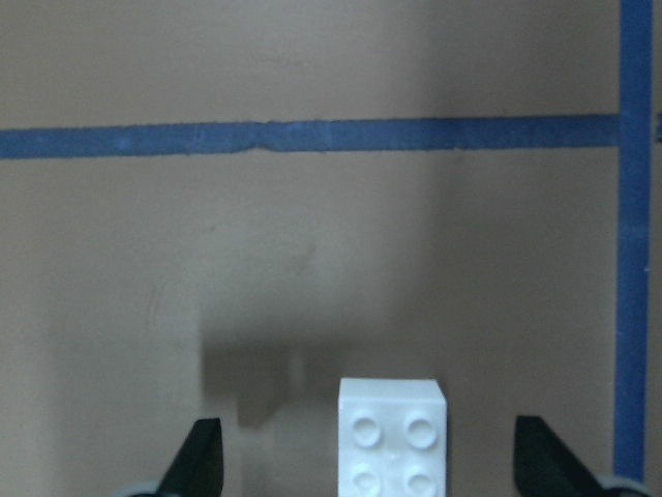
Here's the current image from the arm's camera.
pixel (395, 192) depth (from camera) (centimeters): 16.2
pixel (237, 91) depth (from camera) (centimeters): 16.4
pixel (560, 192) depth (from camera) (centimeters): 15.8
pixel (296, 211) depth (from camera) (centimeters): 16.5
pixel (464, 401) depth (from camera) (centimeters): 16.4
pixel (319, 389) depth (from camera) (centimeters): 16.8
